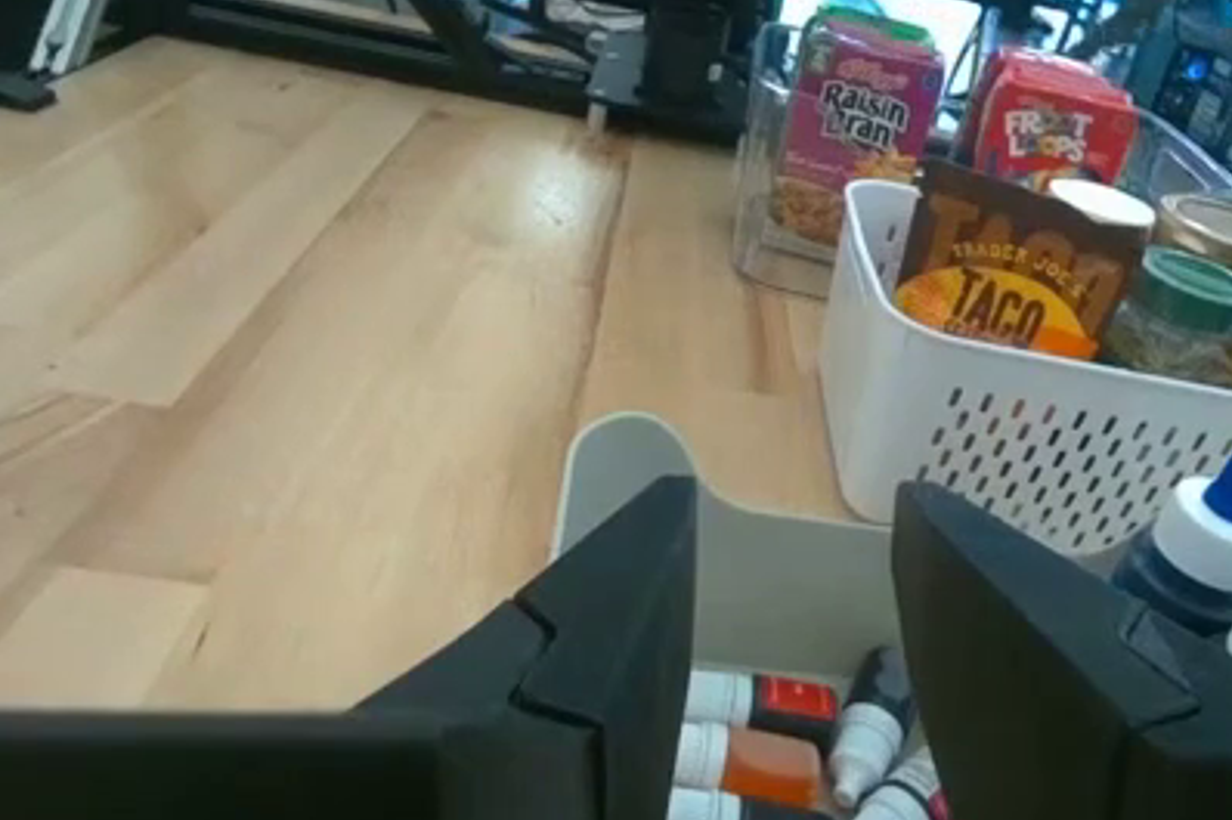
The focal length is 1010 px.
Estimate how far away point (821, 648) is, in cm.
29.1
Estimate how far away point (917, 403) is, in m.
0.338
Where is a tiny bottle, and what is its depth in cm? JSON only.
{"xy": [1202, 558], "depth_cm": 23.4}
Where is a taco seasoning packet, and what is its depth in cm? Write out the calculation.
Position in the image: (1016, 264)
Opposite edges: (912, 235), (1115, 303)
Apparent size = √((1115 − 912)² + (303 − 235)²) = 214 px
True size ≈ 7.4 cm
Depth = focal length × true size ÷ apparent size = 1010 × 7.4 ÷ 214 = 34.9 cm
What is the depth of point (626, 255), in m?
0.532
